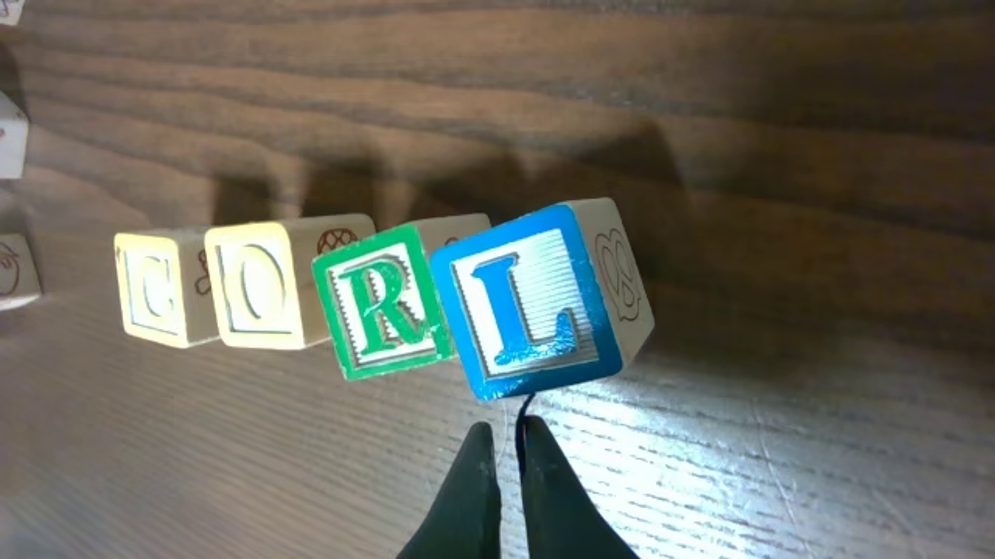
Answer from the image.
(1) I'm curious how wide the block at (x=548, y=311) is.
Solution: About 1.5in across.
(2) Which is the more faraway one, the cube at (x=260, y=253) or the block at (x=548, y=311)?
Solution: Farther: the cube
